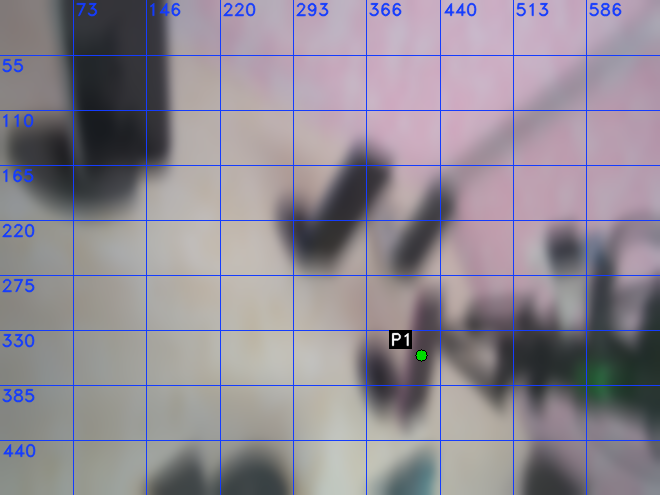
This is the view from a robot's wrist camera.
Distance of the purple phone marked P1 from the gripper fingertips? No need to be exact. 31 centimetres
